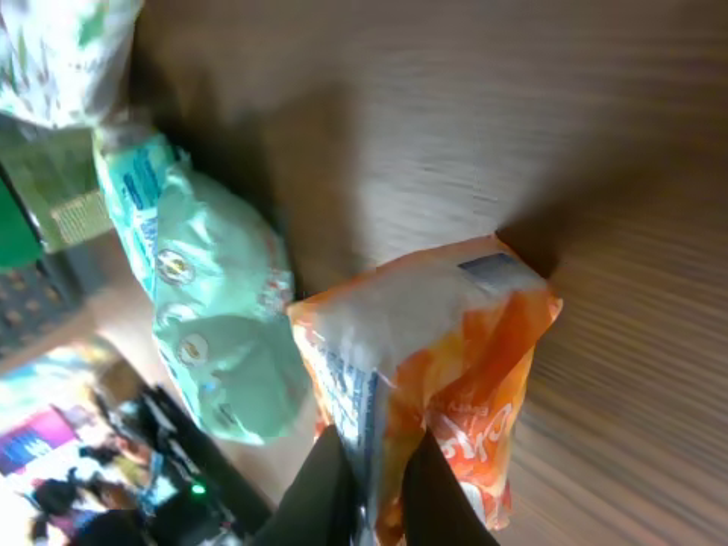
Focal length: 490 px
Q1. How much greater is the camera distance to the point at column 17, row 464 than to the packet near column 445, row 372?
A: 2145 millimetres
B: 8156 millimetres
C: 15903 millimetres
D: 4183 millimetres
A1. A: 2145 millimetres

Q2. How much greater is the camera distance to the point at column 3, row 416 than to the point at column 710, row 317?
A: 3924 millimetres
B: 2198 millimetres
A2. B: 2198 millimetres

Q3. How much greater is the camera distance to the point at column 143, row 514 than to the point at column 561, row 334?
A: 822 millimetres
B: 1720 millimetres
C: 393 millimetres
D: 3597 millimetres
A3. C: 393 millimetres

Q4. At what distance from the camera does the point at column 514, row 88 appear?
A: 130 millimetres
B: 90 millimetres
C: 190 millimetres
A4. B: 90 millimetres

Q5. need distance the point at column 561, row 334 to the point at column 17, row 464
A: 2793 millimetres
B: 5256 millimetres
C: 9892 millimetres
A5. A: 2793 millimetres

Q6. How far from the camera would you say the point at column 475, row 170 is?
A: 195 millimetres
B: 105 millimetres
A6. B: 105 millimetres

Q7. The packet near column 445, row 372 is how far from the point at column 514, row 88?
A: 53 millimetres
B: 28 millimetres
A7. A: 53 millimetres

